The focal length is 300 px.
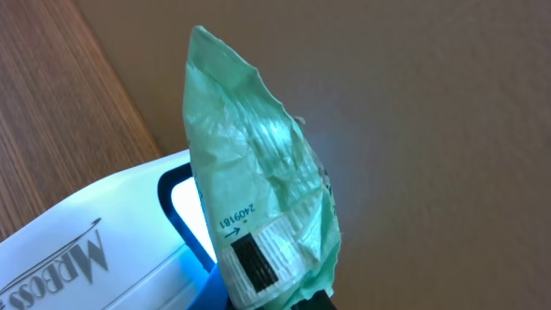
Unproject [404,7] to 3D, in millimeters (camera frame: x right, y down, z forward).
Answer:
(70, -80, 165)

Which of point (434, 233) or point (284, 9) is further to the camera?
point (284, 9)

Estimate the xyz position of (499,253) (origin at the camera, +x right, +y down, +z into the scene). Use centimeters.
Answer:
(11.4, 5.0, 15.9)

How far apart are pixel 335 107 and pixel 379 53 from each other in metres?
0.039

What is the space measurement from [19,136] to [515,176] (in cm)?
26.5

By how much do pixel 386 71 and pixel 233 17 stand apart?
0.111m

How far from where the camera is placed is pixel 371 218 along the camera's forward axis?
0.185 meters

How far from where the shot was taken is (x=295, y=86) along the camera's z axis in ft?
0.643

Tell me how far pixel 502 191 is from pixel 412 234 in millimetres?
50

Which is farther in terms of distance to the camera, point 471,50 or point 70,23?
point 70,23

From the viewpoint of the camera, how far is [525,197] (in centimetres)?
15.2

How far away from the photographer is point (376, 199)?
7.17 inches

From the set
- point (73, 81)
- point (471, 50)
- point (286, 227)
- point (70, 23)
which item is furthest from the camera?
point (70, 23)

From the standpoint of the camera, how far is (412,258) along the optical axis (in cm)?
17.7

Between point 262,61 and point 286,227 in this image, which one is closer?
point 286,227

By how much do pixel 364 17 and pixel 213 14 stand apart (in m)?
0.108

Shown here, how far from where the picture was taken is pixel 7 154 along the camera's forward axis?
0.155 metres

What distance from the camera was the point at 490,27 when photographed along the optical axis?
5.90 inches

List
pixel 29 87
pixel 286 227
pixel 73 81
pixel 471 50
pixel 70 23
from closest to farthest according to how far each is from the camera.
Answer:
pixel 286 227 < pixel 471 50 < pixel 29 87 < pixel 73 81 < pixel 70 23

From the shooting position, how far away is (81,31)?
257 mm

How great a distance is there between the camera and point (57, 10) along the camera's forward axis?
24.8cm

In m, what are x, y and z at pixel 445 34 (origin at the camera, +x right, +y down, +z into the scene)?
(0.088, -0.063, 0.158)

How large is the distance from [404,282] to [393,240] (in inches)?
1.00
